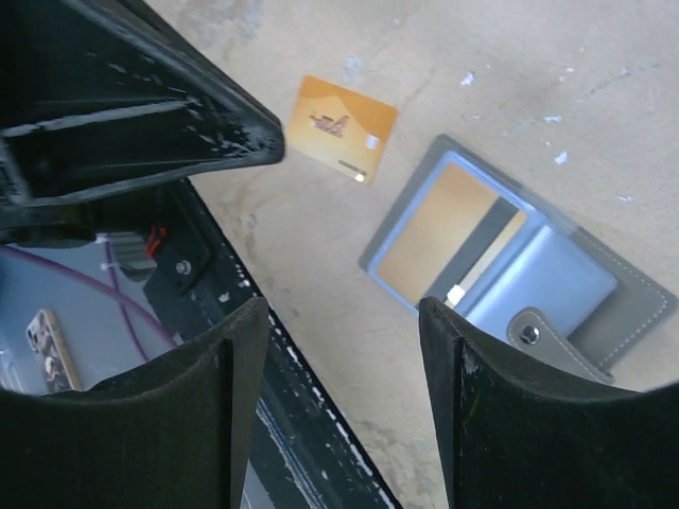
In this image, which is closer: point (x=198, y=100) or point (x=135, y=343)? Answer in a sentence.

Point (x=198, y=100) is closer.

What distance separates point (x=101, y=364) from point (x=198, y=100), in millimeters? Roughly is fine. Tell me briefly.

Close to 484 mm.

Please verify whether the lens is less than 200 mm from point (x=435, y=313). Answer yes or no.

yes

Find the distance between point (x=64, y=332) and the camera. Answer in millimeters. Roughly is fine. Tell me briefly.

Maybe 548 mm.

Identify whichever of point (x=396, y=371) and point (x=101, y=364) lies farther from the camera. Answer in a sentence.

I'd go with point (x=101, y=364).

